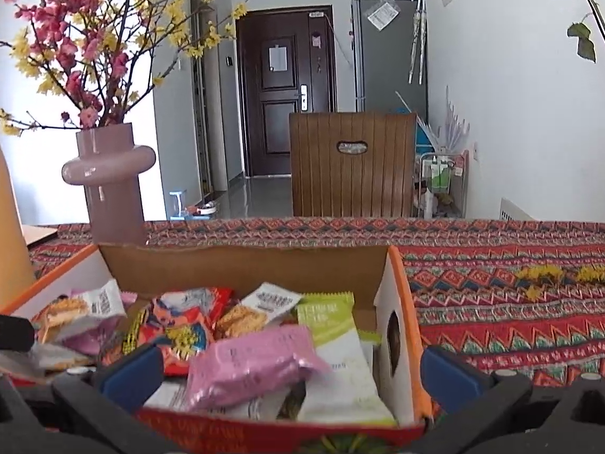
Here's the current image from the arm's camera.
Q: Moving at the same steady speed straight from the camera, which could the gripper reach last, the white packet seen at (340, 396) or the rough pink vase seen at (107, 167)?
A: the rough pink vase
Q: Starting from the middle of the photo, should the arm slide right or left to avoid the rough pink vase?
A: right
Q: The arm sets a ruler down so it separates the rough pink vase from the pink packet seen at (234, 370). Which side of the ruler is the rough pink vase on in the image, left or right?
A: left
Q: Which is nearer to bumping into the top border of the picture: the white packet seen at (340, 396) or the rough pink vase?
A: the rough pink vase
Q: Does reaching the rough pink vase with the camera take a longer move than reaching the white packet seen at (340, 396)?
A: yes
